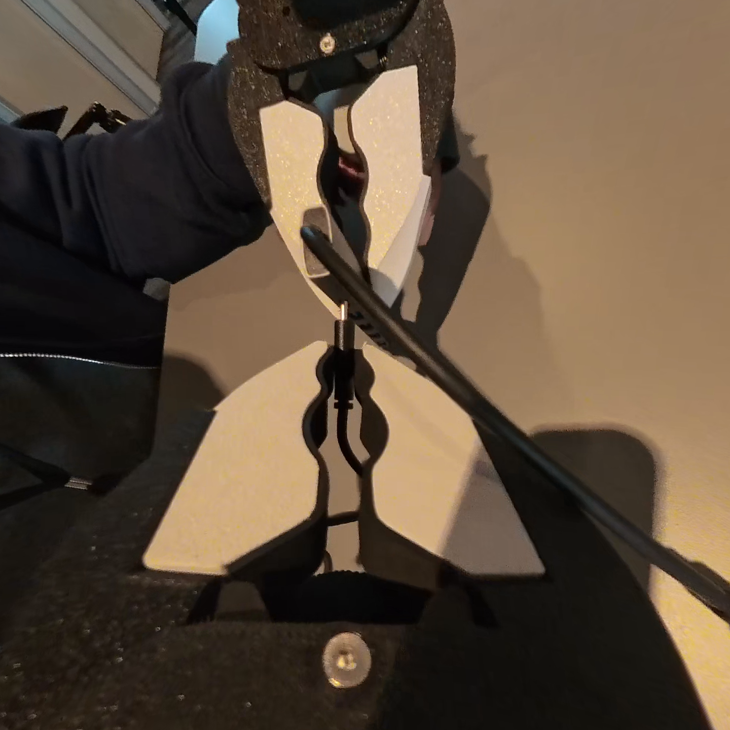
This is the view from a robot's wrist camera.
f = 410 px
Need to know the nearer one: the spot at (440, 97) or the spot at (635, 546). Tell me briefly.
The spot at (635, 546) is closer.
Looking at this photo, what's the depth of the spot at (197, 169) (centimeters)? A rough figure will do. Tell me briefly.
I'd say 29 centimetres.
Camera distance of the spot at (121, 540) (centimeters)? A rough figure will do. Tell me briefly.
6 centimetres or so.
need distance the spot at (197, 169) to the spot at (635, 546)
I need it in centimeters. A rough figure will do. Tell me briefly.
Best guess: 32 centimetres.
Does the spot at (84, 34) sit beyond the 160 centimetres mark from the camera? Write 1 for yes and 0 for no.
1
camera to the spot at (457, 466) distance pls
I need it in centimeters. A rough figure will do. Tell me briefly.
It's roughly 8 centimetres from the lens.
